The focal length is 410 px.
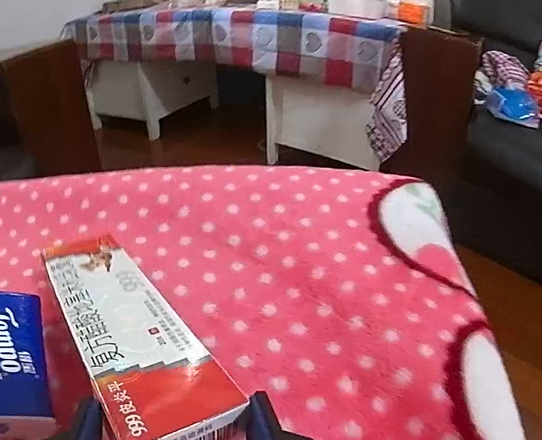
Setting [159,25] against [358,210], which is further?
[159,25]

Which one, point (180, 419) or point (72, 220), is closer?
point (180, 419)

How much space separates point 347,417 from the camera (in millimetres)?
153

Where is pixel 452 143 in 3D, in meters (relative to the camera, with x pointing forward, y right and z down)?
(0.949, 0.465, -0.206)

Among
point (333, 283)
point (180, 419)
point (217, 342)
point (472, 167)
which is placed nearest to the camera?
point (180, 419)

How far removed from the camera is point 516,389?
703 mm

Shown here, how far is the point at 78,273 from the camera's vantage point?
0.168m

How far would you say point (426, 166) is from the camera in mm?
1020

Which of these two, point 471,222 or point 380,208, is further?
point 471,222

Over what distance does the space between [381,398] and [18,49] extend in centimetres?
96.4

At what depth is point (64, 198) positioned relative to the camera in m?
0.260

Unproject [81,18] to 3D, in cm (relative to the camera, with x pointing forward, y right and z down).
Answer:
(144.1, -72.3, -89.6)

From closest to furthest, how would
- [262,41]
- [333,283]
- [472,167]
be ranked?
[333,283] < [472,167] < [262,41]

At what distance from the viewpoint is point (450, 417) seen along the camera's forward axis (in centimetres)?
14.4

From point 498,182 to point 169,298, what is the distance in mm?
946

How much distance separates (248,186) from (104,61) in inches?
60.08

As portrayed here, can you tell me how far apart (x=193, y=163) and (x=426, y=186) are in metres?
1.223

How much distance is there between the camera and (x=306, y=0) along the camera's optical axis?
1.274 metres

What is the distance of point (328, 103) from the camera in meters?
1.199

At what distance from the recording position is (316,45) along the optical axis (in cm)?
106.5

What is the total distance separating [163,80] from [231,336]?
155.8 cm

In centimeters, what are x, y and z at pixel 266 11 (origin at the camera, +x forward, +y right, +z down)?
(109.4, 1.9, -61.8)

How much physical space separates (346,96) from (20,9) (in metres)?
1.255
